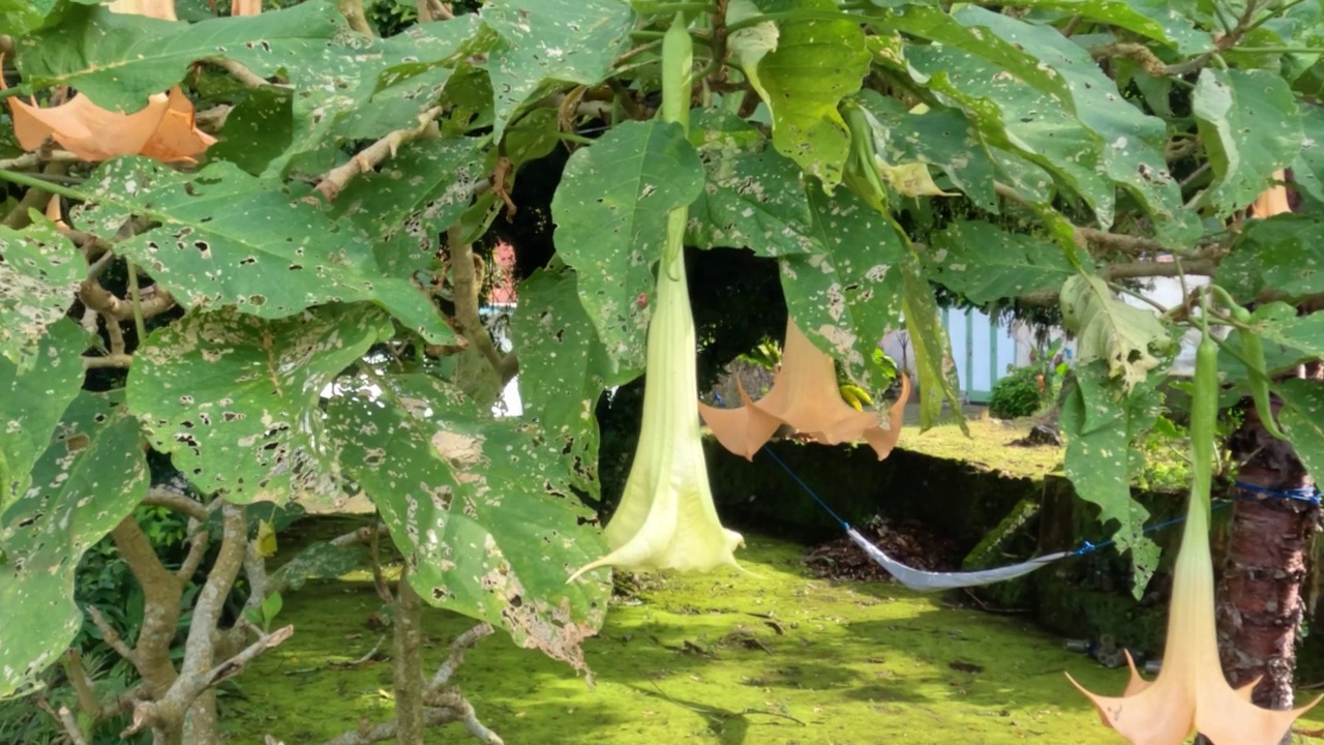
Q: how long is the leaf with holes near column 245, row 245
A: Around 25.8 centimeters
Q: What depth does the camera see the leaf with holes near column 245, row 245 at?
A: Around 99.9 centimeters
